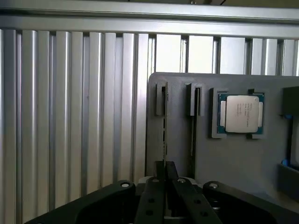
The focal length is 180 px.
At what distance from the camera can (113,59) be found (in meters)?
0.223

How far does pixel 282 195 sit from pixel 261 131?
0.289 ft

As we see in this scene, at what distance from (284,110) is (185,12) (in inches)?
6.55

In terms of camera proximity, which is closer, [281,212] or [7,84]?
[281,212]

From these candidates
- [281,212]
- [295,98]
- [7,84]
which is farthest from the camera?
[7,84]

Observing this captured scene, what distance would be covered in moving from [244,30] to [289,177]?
0.181 m

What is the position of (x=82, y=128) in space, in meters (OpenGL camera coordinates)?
(-0.082, -0.018, -0.225)

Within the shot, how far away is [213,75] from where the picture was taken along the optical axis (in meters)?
0.217

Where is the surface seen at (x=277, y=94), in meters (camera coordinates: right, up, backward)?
(0.154, 0.024, -0.218)

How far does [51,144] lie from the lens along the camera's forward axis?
0.738 feet

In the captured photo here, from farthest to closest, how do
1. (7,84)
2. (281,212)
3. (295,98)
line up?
(7,84) > (295,98) > (281,212)

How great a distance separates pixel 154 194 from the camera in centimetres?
9.1

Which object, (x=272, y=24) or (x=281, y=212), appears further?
(x=272, y=24)

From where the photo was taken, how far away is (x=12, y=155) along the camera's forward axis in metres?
0.222

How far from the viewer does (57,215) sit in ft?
0.244

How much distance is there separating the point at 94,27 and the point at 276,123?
0.818 feet

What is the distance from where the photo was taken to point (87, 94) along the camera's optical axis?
22.5 centimetres

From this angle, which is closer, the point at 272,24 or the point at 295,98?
the point at 295,98

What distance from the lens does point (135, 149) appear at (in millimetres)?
225

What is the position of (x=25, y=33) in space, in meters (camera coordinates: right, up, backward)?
(-0.148, 0.098, -0.219)

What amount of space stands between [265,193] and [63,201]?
0.248 metres

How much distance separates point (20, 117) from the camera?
0.733 ft

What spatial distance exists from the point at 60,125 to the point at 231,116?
201 mm
